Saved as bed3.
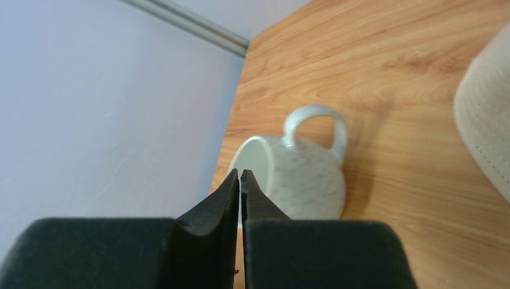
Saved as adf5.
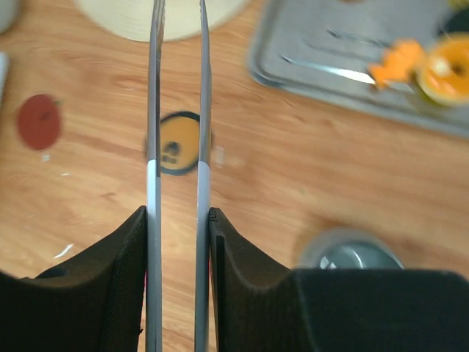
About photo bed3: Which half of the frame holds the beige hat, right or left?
right
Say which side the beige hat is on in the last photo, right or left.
left
